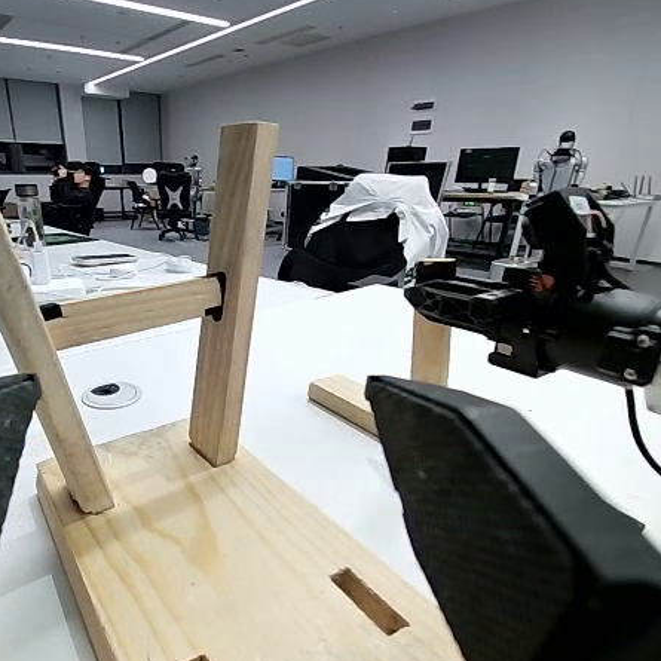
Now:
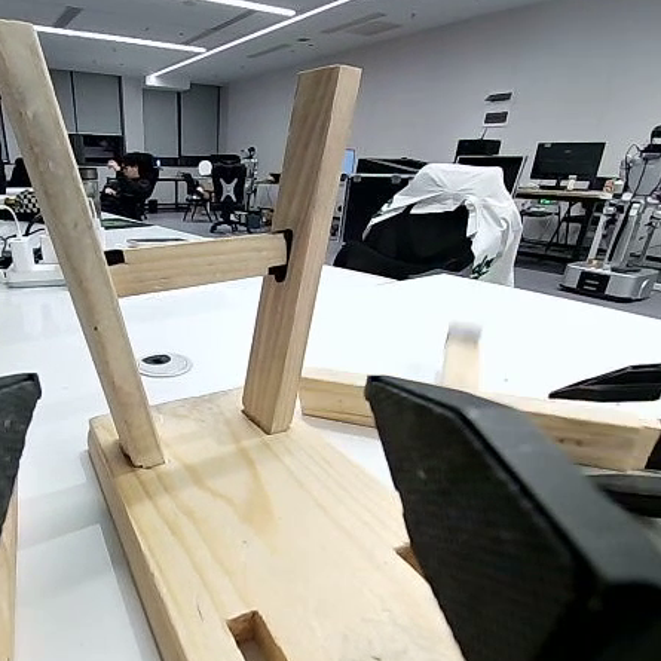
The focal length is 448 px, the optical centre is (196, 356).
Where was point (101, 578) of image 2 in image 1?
[54, 633]
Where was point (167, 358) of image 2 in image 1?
[115, 388]
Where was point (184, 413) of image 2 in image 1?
[133, 450]
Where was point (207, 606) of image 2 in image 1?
[157, 656]
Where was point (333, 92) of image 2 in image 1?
[253, 147]
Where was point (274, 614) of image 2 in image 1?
[220, 656]
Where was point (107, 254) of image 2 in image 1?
[44, 310]
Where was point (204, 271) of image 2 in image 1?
[142, 317]
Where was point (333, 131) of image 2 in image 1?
[256, 183]
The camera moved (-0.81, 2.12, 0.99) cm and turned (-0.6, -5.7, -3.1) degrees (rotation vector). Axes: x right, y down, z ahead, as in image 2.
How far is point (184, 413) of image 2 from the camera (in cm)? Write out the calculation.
Same point in image 1: (133, 450)
Lens distortion: small
With the camera's turn undone = (133, 450) rotated by (0.6, 5.7, 3.1) degrees = (173, 442)
Parallax in y = 442 - 413 = 29 px
Pixels from centre = 442 - 356 = 86 px
Depth = (focal length * move down - pixels from centre * move ahead) / parallax = (448 * 2.12 - 86 * 0.99) / 29 = (949.76 - 85.14) / 29 = 864.62 / 29 = 29.8 cm
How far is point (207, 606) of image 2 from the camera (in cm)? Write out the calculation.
Same point in image 1: (157, 656)
Lens distortion: small
With the camera's turn undone = (157, 656) rotated by (0.6, 5.7, 3.1) degrees = (186, 646)
Parallax in y = 646 - 606 = 40 px
Pixels from centre = 646 - 356 = 290 px
Depth = (focal length * move down - pixels from centre * move ahead) / parallax = (448 * 2.12 - 290 * 0.99) / 40 = (949.76 - 287.1) / 40 = 662.66 / 40 = 16.6 cm
